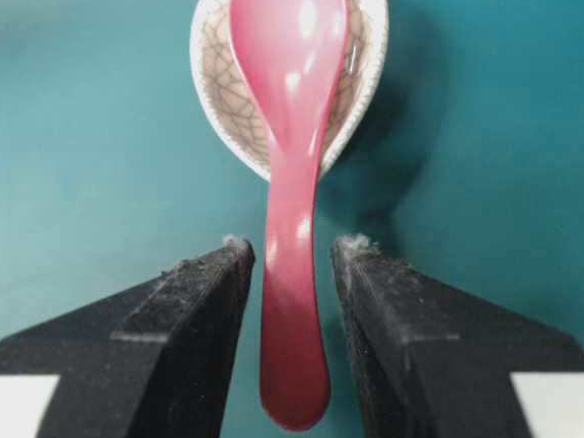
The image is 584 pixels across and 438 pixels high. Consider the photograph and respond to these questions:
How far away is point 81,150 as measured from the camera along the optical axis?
0.243 m

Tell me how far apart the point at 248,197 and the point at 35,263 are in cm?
7.9

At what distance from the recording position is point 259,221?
8.31 inches

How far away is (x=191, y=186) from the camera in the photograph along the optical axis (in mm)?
224

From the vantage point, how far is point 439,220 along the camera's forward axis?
0.194 metres

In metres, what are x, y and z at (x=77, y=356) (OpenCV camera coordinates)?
(-0.029, 0.018, 0.088)

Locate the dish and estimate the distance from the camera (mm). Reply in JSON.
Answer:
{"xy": [223, 95], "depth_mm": 212}

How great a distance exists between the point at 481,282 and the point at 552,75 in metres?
0.070

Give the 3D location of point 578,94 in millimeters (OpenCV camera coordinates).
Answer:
(86, -37, 197)

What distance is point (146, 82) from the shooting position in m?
0.247

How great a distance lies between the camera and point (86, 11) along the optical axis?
27.1 cm

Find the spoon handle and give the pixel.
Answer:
(294, 289)

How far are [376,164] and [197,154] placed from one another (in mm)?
63

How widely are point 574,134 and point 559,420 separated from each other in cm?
13.6

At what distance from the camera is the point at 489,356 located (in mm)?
88

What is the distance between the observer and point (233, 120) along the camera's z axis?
208mm

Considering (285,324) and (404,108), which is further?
(404,108)

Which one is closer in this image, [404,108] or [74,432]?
[74,432]

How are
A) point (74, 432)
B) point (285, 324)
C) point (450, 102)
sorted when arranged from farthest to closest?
point (450, 102)
point (285, 324)
point (74, 432)
